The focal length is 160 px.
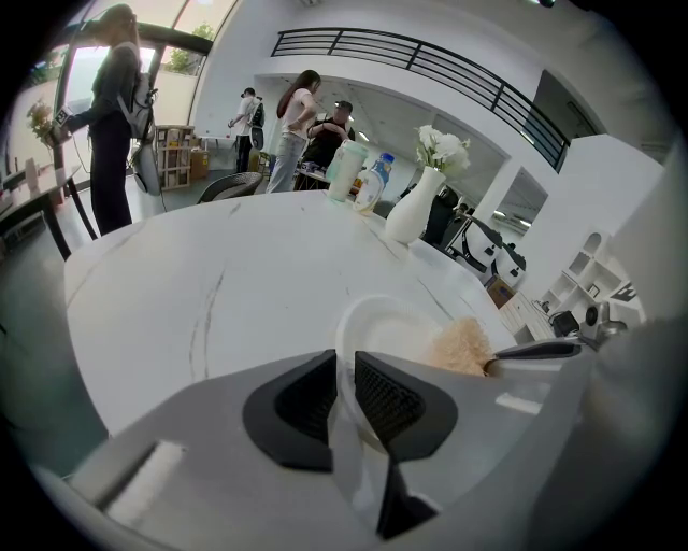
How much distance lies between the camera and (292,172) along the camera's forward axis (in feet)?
4.499

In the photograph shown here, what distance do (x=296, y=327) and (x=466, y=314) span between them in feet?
1.020

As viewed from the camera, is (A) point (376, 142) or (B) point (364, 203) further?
(A) point (376, 142)

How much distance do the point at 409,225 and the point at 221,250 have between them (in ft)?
1.318

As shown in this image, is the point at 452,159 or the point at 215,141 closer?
the point at 452,159

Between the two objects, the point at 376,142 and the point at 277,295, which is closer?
the point at 277,295

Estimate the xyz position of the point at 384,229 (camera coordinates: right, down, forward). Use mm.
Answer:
(124, -125, 464)

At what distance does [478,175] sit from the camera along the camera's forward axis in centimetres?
302.4

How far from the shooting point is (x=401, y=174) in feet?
15.910

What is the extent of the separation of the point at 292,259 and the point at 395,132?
5344 mm

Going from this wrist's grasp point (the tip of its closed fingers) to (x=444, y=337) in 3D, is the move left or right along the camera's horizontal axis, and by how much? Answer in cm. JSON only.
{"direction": "right", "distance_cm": 8.0}

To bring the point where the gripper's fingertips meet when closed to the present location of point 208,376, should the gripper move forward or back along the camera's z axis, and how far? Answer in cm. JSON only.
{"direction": "back", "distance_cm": 3.8}

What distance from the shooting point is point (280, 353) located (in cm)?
10.5

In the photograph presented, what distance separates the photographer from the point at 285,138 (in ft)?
3.651

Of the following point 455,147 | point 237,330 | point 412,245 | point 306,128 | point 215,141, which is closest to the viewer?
point 237,330

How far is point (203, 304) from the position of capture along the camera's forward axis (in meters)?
0.105

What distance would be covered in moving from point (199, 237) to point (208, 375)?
0.160 metres

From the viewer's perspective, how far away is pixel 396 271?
28.0cm

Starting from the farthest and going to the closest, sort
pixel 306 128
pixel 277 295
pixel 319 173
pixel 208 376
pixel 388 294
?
pixel 319 173 > pixel 306 128 > pixel 388 294 > pixel 277 295 > pixel 208 376

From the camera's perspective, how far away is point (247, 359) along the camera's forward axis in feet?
0.302

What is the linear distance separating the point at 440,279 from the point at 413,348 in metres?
0.258

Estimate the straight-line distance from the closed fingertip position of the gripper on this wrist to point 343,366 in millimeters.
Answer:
25

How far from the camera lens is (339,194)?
0.512 metres

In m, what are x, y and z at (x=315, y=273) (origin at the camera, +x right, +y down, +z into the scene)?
(-0.032, 0.002, 0.190)

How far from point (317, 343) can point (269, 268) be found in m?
0.096

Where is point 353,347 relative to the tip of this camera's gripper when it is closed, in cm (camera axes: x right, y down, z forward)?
(0.1, 1.2, 2.4)

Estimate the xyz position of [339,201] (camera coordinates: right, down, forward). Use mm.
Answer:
(-11, -237, 523)
